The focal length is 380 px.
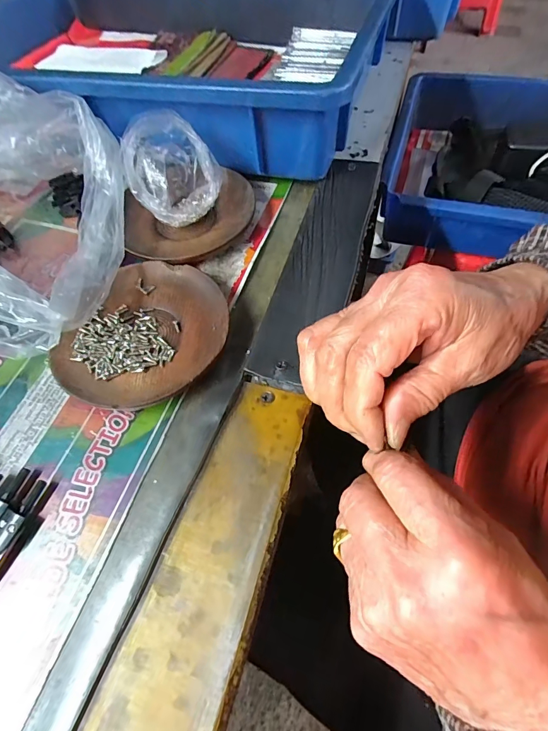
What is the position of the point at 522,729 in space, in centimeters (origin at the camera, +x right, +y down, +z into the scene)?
(8.5, 12.4, 12.9)

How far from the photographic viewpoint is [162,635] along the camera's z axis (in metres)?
0.176

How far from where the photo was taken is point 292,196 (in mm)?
331

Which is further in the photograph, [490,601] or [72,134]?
[72,134]

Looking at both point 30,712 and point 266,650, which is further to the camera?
point 266,650

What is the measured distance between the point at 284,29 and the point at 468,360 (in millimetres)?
519

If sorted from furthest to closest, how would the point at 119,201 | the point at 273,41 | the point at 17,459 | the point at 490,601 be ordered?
the point at 273,41 > the point at 119,201 > the point at 17,459 > the point at 490,601

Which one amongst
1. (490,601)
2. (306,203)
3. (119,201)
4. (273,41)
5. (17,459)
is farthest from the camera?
(273,41)

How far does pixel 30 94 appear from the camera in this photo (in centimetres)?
29.0

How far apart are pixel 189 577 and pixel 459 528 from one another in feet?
0.428

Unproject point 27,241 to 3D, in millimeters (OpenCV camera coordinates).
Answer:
(-212, -107, 324)

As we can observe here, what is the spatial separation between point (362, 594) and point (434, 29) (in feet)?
1.979

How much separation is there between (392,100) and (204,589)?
482 mm

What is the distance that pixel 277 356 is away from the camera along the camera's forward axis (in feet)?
0.802

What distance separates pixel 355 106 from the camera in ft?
1.319

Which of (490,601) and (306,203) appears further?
(306,203)

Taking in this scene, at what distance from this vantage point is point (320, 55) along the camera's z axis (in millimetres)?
427

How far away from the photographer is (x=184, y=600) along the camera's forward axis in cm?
18.2

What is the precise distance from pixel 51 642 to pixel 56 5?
26.12 inches

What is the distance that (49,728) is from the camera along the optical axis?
0.160 metres

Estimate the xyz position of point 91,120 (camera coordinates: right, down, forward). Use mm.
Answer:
(-144, -193, 297)

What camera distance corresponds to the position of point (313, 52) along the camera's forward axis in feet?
1.403

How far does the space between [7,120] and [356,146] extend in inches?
11.59
